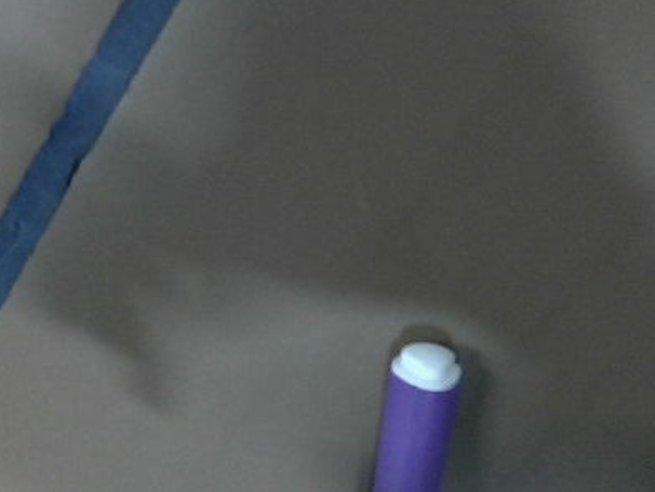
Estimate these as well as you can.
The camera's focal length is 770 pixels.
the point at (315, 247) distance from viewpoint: 17.2 centimetres
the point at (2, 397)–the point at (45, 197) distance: 5.4 centimetres
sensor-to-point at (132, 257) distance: 17.5 centimetres
